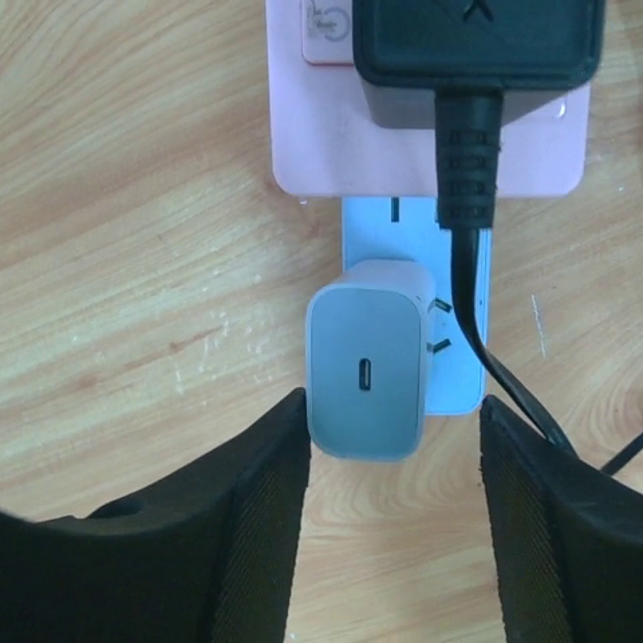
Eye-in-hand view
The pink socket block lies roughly 66mm from the fingertips.
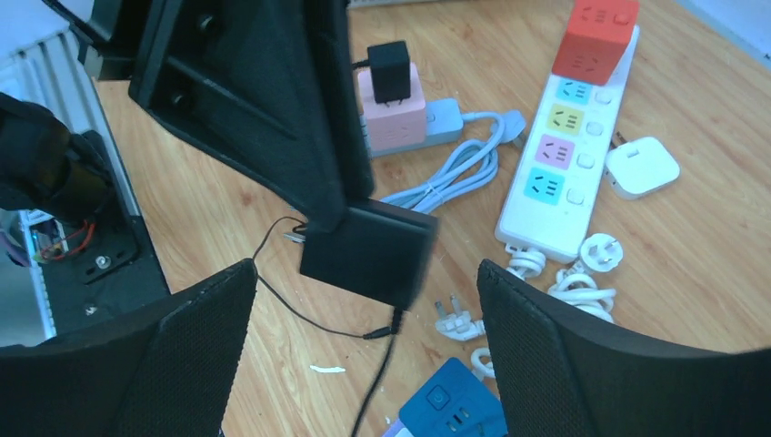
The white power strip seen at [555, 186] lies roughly 300mm from the fingertips.
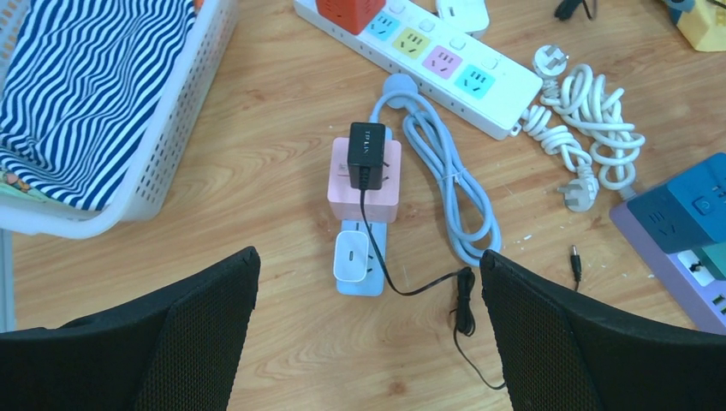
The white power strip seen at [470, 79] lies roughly 314mm from the fingertips.
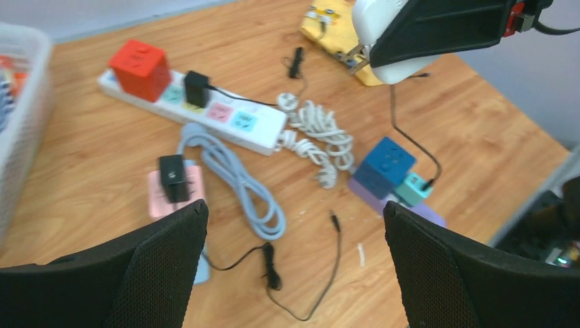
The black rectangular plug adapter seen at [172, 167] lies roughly 202mm from the fingertips.
